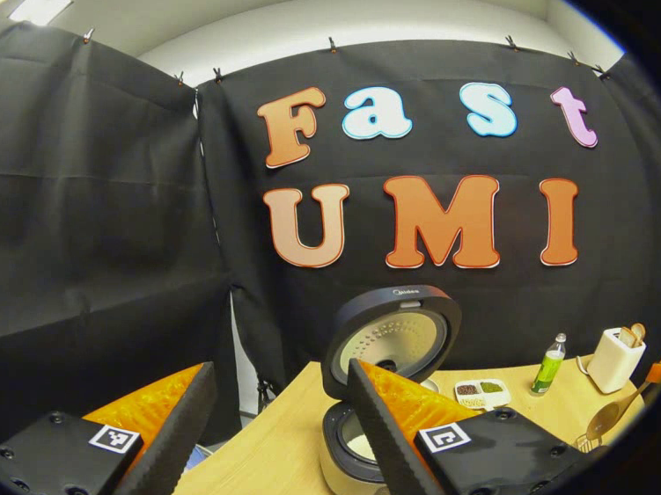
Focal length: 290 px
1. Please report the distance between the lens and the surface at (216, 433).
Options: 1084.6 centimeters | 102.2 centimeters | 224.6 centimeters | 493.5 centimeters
102.2 centimeters
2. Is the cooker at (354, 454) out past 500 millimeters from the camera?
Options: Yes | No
No
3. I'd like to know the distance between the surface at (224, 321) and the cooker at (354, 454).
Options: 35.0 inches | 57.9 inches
35.0 inches
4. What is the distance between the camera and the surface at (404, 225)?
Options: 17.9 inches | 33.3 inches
33.3 inches
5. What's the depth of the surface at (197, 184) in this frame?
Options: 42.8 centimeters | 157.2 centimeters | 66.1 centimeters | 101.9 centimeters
101.9 centimeters
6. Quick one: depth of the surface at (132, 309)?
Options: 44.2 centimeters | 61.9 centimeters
61.9 centimeters
